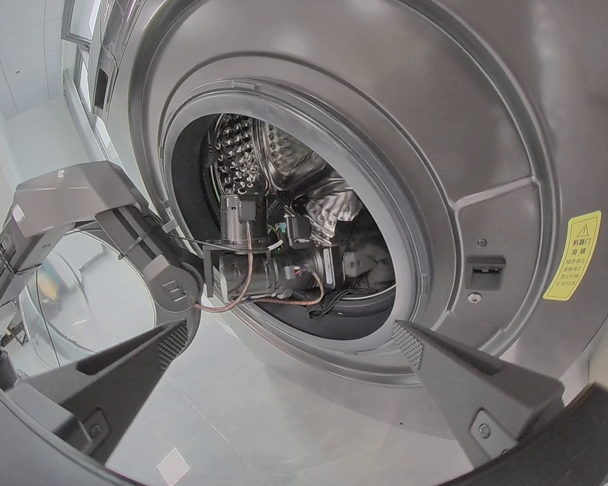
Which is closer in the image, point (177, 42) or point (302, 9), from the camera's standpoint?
point (302, 9)

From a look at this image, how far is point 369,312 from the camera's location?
0.895 ft

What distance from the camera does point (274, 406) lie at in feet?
1.664

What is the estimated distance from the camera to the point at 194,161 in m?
0.250

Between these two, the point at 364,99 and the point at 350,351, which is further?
the point at 350,351

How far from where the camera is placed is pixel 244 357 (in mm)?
670

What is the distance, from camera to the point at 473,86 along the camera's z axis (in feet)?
0.194

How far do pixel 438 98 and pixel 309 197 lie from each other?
18.34 inches

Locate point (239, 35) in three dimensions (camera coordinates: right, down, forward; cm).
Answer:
(-3.5, -11.8, 8.9)

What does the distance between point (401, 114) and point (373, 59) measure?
27 millimetres

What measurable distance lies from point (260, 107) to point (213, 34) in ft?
0.204

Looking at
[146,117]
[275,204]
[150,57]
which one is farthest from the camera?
[275,204]

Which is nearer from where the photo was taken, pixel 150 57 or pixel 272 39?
pixel 272 39

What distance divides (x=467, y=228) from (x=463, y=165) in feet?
0.112

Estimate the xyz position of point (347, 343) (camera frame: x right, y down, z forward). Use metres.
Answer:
(0.050, 0.116, 0.244)

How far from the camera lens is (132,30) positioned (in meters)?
0.103

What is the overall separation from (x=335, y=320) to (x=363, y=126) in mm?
262

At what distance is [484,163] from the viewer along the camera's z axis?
76mm

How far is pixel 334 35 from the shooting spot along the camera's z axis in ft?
0.236

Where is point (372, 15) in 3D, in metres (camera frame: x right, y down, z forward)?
(0.030, -0.089, 0.058)

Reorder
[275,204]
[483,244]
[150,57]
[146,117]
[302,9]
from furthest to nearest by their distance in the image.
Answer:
[275,204]
[146,117]
[150,57]
[483,244]
[302,9]

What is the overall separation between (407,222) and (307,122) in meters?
0.076

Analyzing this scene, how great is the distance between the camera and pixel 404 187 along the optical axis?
0.348 feet
